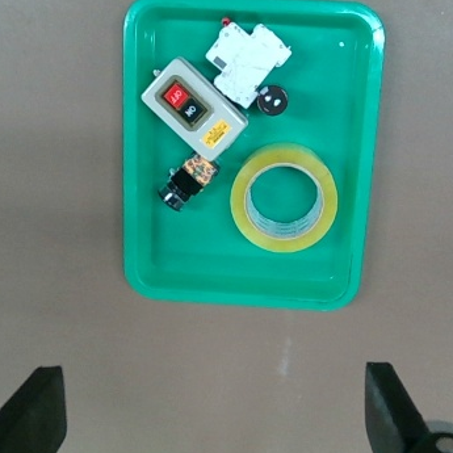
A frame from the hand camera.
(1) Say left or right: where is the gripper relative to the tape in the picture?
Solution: left
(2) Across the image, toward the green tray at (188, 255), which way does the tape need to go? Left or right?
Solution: left
